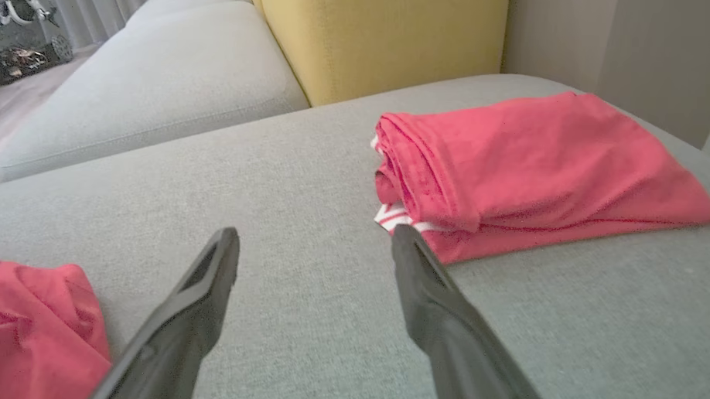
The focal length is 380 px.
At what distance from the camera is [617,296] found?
22.4 cm

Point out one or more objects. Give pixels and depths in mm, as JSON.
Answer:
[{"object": "garment", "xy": [22, 332], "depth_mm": 172}]

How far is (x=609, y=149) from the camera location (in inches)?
10.86

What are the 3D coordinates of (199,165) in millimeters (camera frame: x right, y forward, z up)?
(-158, 371, 35)

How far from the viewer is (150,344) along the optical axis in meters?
0.066

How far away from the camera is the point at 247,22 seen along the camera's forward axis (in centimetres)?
106.4

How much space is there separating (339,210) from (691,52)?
21.96 inches

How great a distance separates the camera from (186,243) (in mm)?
273

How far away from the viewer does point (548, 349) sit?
20.3cm

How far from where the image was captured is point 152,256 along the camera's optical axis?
265 millimetres

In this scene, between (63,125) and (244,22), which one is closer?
(63,125)

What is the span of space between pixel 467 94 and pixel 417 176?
0.265 meters

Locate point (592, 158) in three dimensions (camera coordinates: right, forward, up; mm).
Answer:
(156, 269, 27)

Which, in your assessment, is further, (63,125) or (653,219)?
(63,125)

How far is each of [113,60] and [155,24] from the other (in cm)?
42.2

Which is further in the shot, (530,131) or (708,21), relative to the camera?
(708,21)

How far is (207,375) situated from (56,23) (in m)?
3.658

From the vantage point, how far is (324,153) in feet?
1.192
